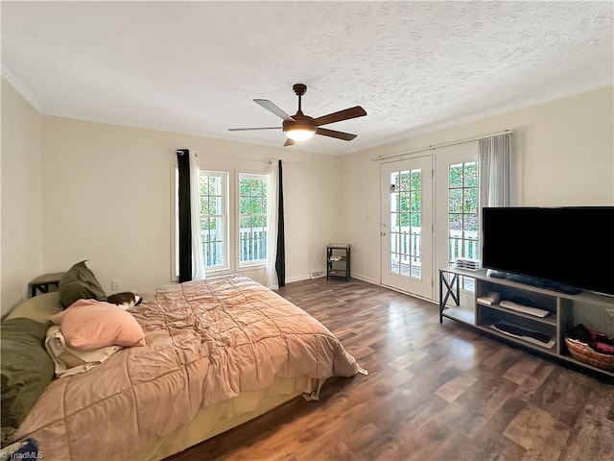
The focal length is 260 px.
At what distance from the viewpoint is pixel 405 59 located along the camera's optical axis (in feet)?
6.91

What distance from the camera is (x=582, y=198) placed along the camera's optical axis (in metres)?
2.61

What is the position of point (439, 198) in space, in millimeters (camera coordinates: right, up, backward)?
(1935, 468, -3803)

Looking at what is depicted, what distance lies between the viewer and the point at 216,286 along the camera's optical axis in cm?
304

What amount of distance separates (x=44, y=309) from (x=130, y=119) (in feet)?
8.18

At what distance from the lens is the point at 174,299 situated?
8.77 feet

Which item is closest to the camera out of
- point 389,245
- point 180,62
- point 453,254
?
point 180,62

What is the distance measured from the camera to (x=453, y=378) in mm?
2201

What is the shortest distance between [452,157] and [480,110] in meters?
0.62

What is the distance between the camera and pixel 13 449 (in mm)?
1074

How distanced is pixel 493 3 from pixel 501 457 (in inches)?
104

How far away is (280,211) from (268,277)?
3.95ft

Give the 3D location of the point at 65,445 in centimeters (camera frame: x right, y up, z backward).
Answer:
(-110, -97, -119)

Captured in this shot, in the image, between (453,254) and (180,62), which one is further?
(453,254)

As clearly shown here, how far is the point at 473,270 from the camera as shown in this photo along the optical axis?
3219mm

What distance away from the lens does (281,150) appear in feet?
16.0

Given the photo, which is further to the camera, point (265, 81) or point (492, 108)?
point (492, 108)

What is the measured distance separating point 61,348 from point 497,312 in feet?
13.1

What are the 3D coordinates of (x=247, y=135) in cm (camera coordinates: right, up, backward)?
(-97, 153, -422)

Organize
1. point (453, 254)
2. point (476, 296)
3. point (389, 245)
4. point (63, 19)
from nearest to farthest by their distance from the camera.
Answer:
1. point (63, 19)
2. point (476, 296)
3. point (453, 254)
4. point (389, 245)

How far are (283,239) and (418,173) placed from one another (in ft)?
8.32

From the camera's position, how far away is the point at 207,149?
4.15 metres

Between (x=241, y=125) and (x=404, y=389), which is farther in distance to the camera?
(x=241, y=125)
